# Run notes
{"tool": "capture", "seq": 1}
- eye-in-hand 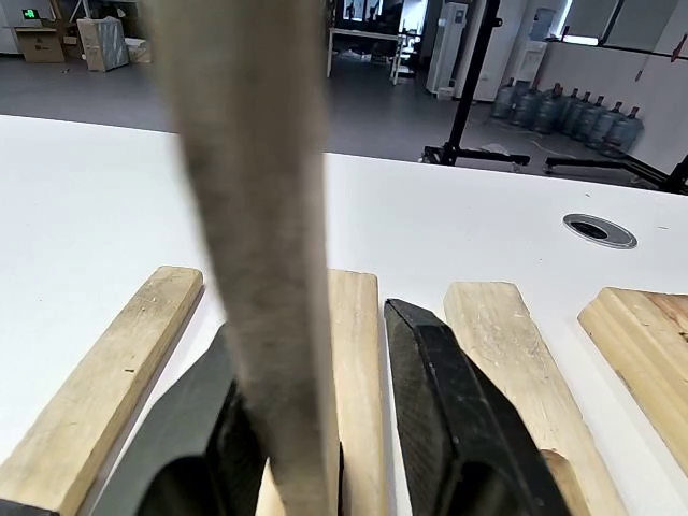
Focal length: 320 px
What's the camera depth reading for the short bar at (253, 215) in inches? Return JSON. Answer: {"value_in": 1.6}
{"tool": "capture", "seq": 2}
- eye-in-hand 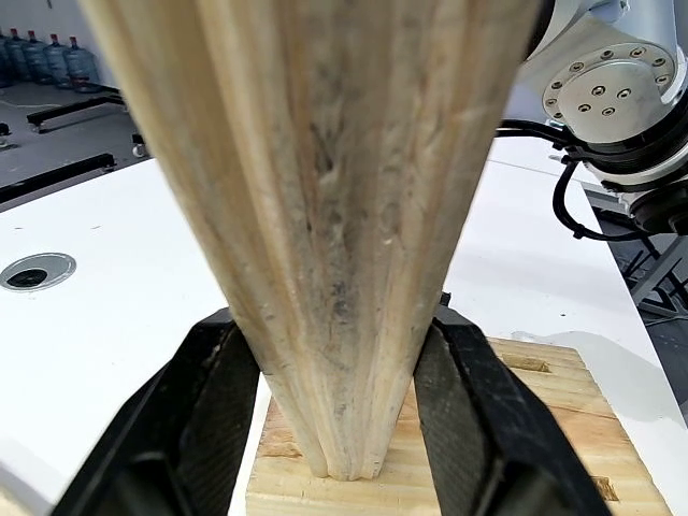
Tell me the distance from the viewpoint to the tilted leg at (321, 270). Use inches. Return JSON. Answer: {"value_in": 2.2}
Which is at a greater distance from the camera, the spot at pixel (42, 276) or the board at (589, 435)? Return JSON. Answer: {"value": "spot at pixel (42, 276)"}
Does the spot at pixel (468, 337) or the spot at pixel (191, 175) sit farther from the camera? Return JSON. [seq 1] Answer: {"value": "spot at pixel (468, 337)"}
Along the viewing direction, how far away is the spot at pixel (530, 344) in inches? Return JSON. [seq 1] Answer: {"value_in": 5.9}
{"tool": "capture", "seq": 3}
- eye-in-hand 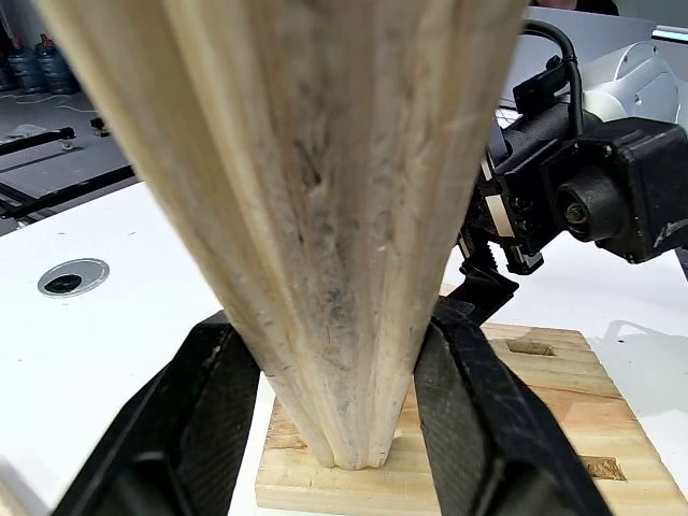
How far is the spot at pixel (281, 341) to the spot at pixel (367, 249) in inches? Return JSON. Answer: {"value_in": 1.1}
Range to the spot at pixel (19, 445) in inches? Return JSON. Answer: {"value_in": 7.7}
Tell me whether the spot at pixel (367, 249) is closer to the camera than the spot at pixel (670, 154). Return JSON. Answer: {"value": true}
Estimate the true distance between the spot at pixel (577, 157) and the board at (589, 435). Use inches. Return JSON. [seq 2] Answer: {"value_in": 7.2}
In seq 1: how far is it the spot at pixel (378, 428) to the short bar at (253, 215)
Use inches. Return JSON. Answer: {"value_in": 3.9}
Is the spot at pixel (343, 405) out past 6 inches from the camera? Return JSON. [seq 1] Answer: {"value": false}
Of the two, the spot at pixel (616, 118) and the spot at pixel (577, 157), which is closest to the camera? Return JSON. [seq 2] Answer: {"value": "spot at pixel (616, 118)"}
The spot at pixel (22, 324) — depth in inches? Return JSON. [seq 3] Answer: {"value_in": 10.3}
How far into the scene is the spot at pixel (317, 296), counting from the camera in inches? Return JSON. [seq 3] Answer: {"value_in": 2.3}
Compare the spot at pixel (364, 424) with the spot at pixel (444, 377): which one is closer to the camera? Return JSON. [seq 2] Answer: {"value": "spot at pixel (444, 377)"}
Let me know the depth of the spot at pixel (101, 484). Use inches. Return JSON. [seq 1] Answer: {"value_in": 4.3}
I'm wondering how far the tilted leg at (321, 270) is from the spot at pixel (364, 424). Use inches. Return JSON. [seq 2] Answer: {"value_in": 2.4}
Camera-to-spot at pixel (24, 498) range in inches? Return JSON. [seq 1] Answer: {"value_in": 3.7}
